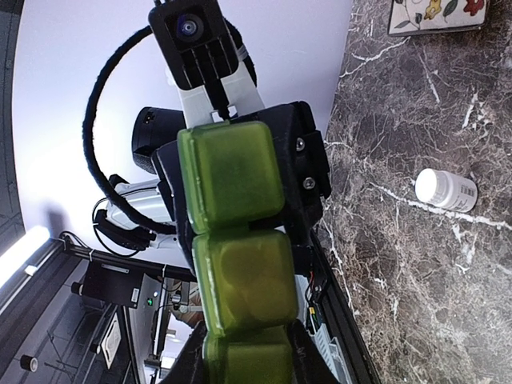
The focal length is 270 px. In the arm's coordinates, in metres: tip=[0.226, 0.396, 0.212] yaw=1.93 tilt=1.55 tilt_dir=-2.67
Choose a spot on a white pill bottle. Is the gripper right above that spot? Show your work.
White pill bottle: at (443, 190)
Spot straight below the gripper: right of the image
Error right in the image ≈ 0.030 m, ignoring height (the point only appears left of the landing spot because of the viewpoint)
Error up in the image ≈ 0.106 m
Image right, in the arm's axes = (cos(yaw), sin(yaw)) = (cos(1.93), sin(1.93)) = (-0.352, 0.936)
Image up, in the arm's axes = (-sin(yaw), cos(yaw)) = (-0.936, -0.352)
Move = error right · image right + error up · image up = 0.030 · (-0.352, 0.936) + 0.106 · (-0.936, -0.352) = (-0.110, -0.009) m
Goal = tip + move = (0.226, 0.396) + (-0.110, -0.009) = (0.116, 0.387) m
Distance to move = √((-0.110)² + (-0.009)²) = 0.110 m
Lined up (within 0.02 m)? 0.110 ≥ 0.02, so no
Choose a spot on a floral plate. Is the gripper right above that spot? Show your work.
Floral plate: at (413, 16)
Spot straight below the gripper: right of the image
Error right in the image ≈ 0.196 m, ignoring height (the point only appears left of the landing spot because of the viewpoint)
Error up in the image ≈ 0.312 m
Image right, in the arm's axes = (cos(yaw), sin(yaw)) = (cos(1.93), sin(1.93)) = (-0.352, 0.936)
Image up, in the arm's axes = (-sin(yaw), cos(yaw)) = (-0.936, -0.352)
Move = error right · image right + error up · image up = 0.196 · (-0.352, 0.936) + 0.312 · (-0.936, -0.352) = (-0.361, 0.074) m
Goal = tip + move = (0.226, 0.396) + (-0.361, 0.074) = (-0.135, 0.470) m
Distance to move = √((-0.361)² + 0.074²) = 0.369 m
Lined up (within 0.02 m)? 0.369 ≥ 0.02, so no
